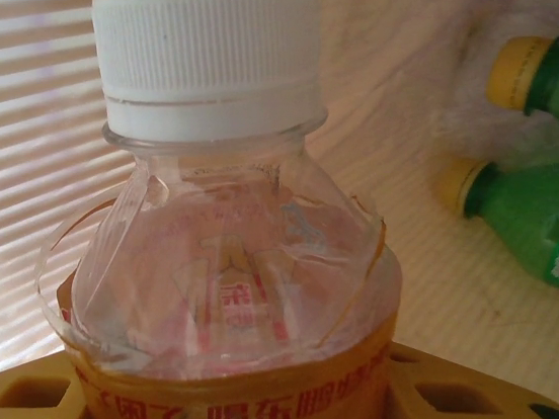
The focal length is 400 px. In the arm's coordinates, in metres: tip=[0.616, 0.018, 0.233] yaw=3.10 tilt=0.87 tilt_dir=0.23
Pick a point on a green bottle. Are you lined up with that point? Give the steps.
Green bottle: at (529, 79)
Spot straight below the gripper: (557, 113)
Offset right in the picture ≈ -0.008 m
Offset up in the picture ≈ 0.025 m
Picture right, in the arm's axes = (cos(yaw), sin(yaw)) = (cos(3.10), sin(3.10)) = (-0.999, 0.042)
Picture up, in the arm's axes = (-sin(yaw), cos(yaw)) = (-0.042, -0.999)
Move = offset right × picture right + offset up × picture up = -0.008 × (-0.999, 0.042) + 0.025 × (-0.042, -0.999) = (0.007, -0.025) m
New position = tip + move = (0.616, 0.018) + (0.007, -0.025) = (0.623, -0.007) m
Distance to move = √(0.007² + (-0.025)²) = 0.026 m
Lined up (within 0.02 m)? 0.026 ≥ 0.02, so no
